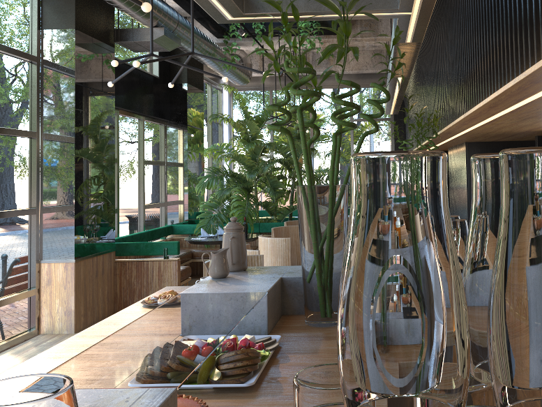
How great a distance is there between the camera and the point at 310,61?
13.9m

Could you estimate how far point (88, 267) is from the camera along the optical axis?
24.3 ft

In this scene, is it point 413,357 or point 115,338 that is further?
point 115,338

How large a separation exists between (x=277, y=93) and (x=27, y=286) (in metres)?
9.03

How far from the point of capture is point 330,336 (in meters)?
2.19

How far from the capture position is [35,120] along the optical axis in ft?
23.0

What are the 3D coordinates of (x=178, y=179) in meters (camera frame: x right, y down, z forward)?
(-1.56, -0.42, 11.01)

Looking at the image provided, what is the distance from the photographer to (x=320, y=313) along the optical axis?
2.31 metres

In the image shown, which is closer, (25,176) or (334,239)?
(334,239)

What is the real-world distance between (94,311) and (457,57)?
5006 millimetres

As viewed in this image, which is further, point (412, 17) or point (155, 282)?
point (155, 282)

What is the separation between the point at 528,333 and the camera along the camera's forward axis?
1.40 feet

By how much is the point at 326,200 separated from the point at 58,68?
18.3 ft

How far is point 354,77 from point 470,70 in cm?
1041

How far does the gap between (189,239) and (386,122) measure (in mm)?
7048

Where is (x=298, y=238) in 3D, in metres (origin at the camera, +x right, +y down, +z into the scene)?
(0.28, 0.35, 6.30)

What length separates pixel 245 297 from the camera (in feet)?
7.14

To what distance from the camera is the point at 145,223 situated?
33.8ft

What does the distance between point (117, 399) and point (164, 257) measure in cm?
686

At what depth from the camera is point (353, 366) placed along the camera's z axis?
0.46 metres

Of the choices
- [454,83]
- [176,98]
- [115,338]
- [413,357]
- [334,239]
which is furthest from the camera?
[176,98]

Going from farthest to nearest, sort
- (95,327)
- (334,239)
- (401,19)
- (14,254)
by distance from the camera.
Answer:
1. (14,254)
2. (401,19)
3. (95,327)
4. (334,239)

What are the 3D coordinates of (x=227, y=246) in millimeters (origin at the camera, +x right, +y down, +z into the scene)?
(-184, 181, 2761)
